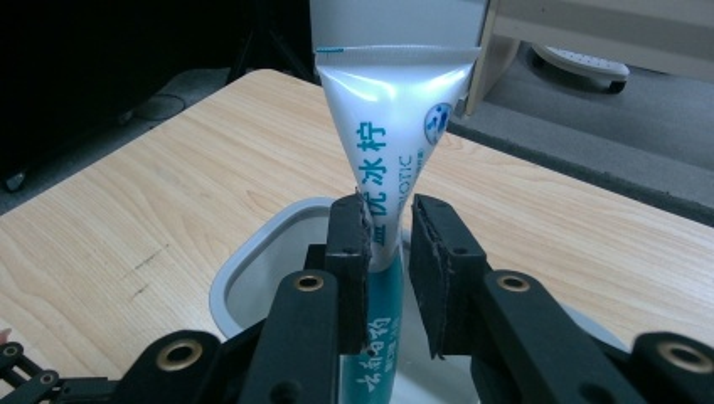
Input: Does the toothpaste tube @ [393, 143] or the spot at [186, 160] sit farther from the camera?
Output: spot at [186, 160]
